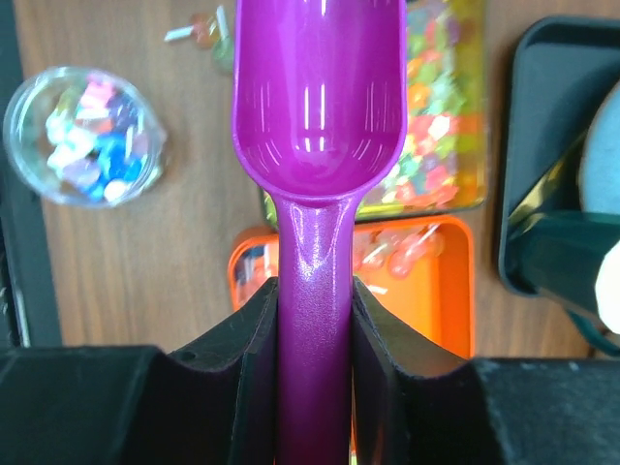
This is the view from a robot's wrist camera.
Out of the spot at pixel (146,43) and the spot at pixel (393,257), which one is the farther away?
Answer: spot at pixel (393,257)
The spot at pixel (602,57) nearer to the lens than the spot at pixel (158,179)? Yes or no?
Answer: No.
At what distance from the camera does the spot at pixel (584,36) appear? In inches, please.
Answer: 12.9
Distance of the spot at pixel (404,277) from the lens? In inches, please.
Answer: 13.4
